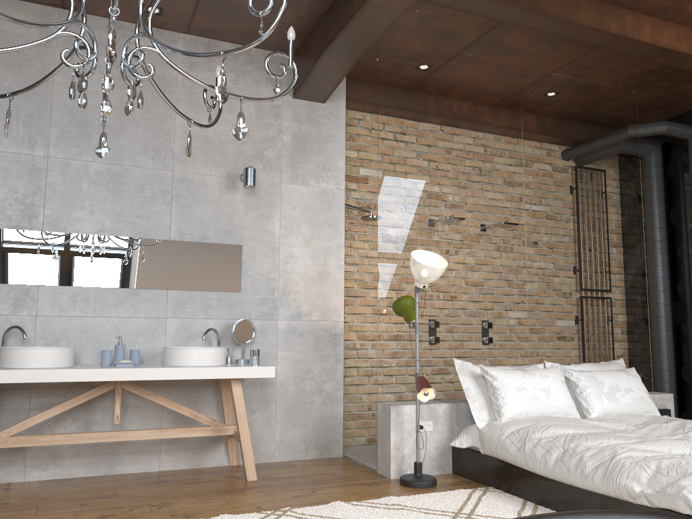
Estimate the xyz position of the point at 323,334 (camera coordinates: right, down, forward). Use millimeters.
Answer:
(-187, 618, 4958)

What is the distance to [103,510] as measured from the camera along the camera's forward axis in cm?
335

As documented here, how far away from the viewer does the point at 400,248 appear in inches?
182

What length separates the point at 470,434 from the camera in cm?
418

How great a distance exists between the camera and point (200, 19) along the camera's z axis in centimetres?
456

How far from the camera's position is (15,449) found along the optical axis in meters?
3.99

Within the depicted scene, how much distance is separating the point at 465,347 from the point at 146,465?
2.54 meters

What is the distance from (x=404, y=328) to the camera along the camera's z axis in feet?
14.9

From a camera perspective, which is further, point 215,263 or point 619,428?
point 215,263

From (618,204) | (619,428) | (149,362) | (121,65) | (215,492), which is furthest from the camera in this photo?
(618,204)

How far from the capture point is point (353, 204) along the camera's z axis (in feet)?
18.6

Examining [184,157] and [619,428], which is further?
[184,157]

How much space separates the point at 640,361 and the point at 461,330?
197 centimetres

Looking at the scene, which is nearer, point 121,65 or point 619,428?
point 121,65

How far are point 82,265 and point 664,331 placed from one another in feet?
18.2

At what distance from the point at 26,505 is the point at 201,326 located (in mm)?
1622

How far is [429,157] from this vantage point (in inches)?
190

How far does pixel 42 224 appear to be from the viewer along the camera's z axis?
421 cm

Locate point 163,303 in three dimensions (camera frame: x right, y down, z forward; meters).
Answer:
(-1.37, 0.33, 4.48)

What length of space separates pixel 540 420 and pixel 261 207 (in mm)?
2637

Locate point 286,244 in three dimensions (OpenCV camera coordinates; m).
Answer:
(-0.49, -0.12, 4.92)

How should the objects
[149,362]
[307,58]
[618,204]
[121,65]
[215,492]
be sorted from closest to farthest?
[121,65] → [215,492] → [149,362] → [307,58] → [618,204]

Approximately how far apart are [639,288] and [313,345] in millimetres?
3102
